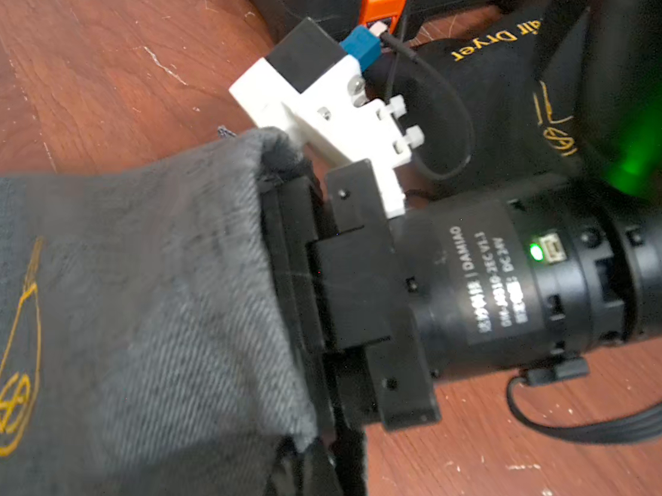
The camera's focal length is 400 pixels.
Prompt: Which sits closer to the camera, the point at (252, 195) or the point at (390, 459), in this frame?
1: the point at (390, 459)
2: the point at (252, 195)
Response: 2

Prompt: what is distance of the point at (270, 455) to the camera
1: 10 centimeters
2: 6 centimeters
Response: 1

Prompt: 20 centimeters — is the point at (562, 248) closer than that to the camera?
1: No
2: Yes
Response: 2

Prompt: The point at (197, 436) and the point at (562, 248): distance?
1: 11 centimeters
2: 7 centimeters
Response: 1

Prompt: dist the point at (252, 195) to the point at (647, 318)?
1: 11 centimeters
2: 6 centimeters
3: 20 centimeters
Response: 1

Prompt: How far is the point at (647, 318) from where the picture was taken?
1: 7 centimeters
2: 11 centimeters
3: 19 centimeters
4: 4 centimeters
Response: 2

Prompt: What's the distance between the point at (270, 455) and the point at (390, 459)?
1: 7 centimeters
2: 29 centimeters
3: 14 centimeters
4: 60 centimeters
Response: 3

